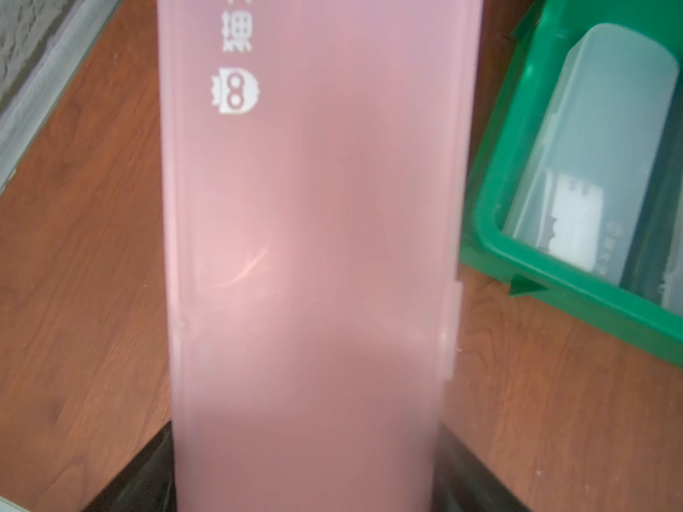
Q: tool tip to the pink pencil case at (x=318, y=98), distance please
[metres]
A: 0.091
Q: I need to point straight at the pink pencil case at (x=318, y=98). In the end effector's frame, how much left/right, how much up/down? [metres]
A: 0.004 to the right, 0.090 up
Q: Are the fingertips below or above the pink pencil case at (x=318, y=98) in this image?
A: below
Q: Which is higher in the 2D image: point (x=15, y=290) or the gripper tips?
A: point (x=15, y=290)
